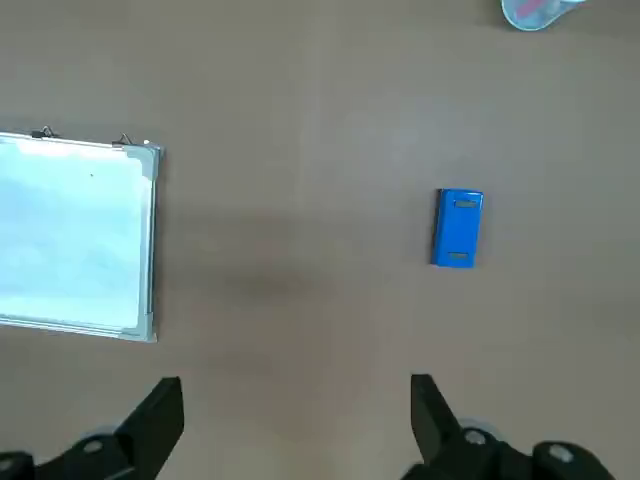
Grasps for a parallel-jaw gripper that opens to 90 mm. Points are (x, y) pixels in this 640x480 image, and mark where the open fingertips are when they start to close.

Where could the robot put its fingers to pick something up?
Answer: [[427, 225], [480, 229]]

